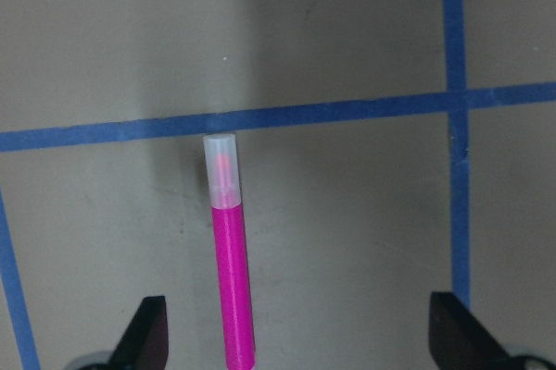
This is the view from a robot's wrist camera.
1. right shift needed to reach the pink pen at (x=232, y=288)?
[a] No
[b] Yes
a
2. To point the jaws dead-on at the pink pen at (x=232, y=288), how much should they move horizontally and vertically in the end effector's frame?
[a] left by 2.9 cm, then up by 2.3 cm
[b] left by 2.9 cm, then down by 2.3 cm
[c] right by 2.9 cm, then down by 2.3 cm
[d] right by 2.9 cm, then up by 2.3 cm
b
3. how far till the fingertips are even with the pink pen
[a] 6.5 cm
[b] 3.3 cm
a
